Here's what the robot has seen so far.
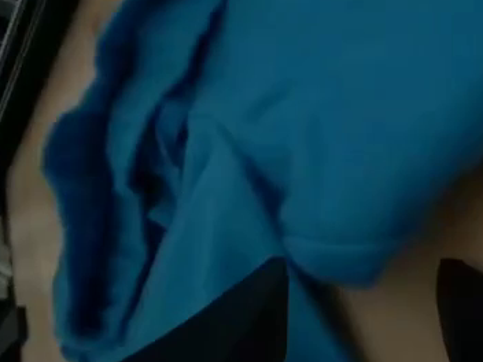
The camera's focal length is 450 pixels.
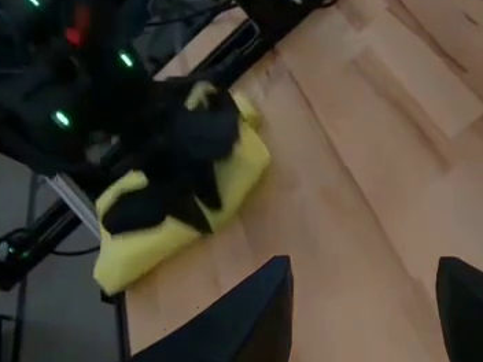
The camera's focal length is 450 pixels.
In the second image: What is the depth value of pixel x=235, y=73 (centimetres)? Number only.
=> 64.8
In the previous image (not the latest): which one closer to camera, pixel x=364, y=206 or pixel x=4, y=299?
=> pixel x=364, y=206
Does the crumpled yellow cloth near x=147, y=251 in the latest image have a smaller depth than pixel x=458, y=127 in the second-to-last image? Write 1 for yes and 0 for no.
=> 0
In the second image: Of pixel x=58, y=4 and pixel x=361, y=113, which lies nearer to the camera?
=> pixel x=58, y=4
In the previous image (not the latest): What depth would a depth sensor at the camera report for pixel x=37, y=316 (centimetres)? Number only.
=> 33.9
